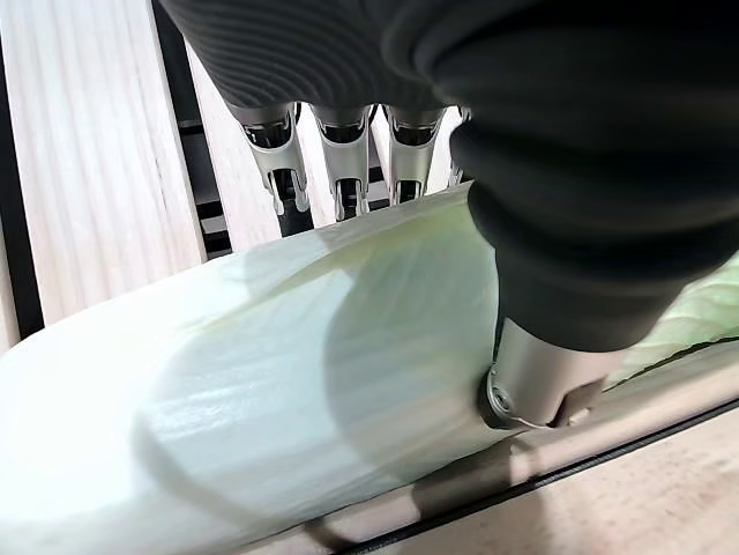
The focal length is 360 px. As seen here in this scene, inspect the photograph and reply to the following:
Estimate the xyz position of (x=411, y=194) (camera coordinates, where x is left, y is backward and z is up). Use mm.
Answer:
(-15, -149, 43)

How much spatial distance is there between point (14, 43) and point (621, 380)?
277 millimetres

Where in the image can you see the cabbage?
[290, 383]

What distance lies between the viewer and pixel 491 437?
0.111m

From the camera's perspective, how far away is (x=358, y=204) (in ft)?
0.523

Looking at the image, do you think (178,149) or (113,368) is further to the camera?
(178,149)

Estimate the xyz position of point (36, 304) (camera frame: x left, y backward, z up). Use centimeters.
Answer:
(13.9, -14.9, -0.2)

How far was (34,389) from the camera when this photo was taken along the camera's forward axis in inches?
4.05

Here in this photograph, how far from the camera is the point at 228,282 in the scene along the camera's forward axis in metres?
0.108

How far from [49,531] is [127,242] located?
107 millimetres

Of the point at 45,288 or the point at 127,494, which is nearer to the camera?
the point at 127,494

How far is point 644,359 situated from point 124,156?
0.219 m

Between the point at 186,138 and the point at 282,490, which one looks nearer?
the point at 282,490

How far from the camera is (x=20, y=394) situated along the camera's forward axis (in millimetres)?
102

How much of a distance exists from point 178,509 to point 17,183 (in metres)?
0.153

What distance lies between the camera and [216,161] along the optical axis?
0.161 metres

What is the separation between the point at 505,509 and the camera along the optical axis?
0.354 feet

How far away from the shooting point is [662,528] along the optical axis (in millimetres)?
110
